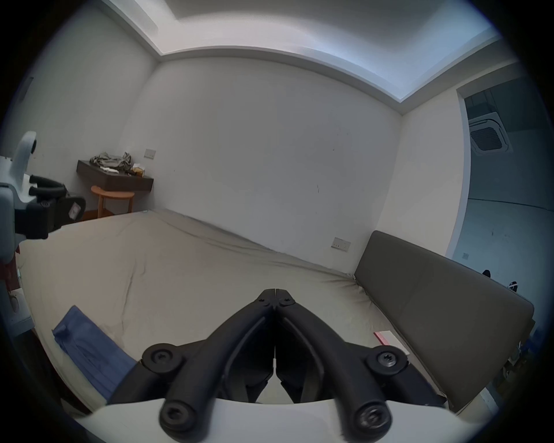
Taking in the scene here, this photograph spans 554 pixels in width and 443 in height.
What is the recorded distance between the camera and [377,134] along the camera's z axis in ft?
4.196

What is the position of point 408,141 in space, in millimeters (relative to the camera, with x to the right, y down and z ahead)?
(1270, -779, 1125)

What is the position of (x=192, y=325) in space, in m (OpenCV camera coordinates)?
(-0.274, 0.337, 0.417)

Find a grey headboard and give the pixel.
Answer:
(434, 299)

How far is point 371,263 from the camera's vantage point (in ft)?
4.006

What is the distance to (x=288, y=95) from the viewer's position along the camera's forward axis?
125.3 cm

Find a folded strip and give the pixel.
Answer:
[89,351]

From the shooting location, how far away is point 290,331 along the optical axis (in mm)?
71

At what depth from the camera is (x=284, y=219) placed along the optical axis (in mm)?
1415

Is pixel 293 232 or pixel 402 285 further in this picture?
pixel 293 232

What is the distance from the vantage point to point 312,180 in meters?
1.366

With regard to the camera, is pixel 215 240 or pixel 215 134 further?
pixel 215 134

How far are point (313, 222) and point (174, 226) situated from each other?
3.800ft

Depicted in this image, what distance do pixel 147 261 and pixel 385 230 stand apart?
1695 mm

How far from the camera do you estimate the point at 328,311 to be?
765 millimetres

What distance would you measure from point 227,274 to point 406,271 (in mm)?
1093

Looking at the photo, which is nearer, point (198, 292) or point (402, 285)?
point (198, 292)

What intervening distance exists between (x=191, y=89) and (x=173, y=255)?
172.6 cm

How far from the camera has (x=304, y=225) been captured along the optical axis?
4.651ft
